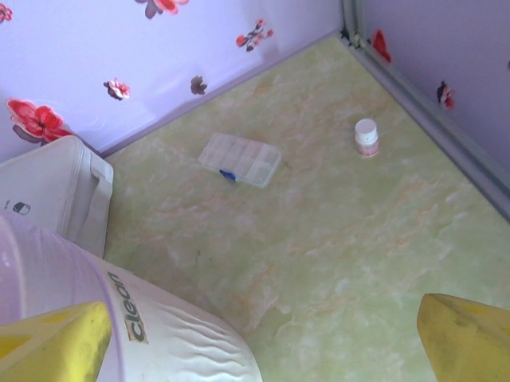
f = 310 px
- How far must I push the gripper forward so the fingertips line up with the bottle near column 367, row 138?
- About 32.0 centimeters.
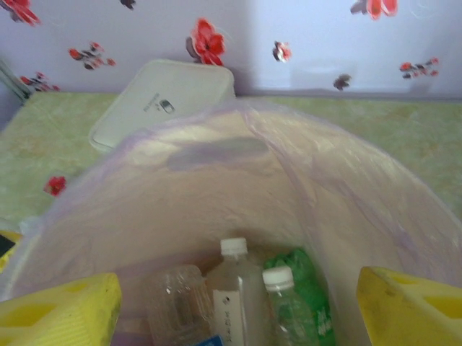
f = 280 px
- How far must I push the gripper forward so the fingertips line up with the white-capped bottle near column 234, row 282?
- About 15.8 centimeters.
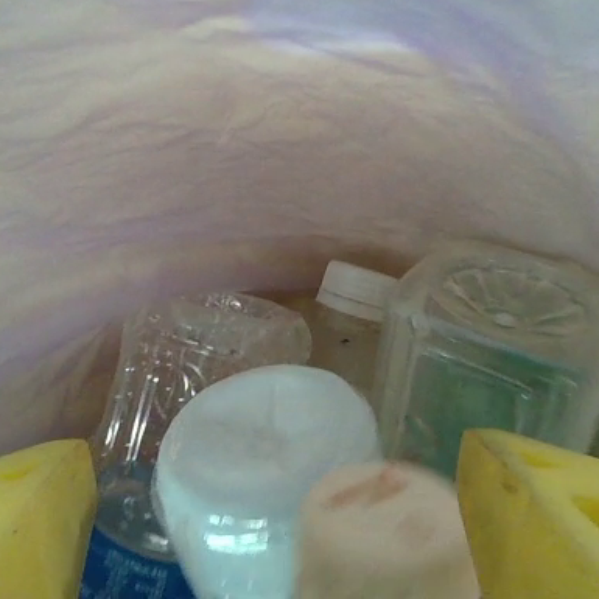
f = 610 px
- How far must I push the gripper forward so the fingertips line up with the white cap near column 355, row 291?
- About 13.0 centimeters.
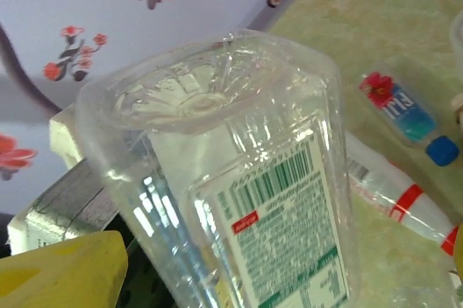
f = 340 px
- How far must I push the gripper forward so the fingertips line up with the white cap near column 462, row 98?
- About 31.0 centimeters.
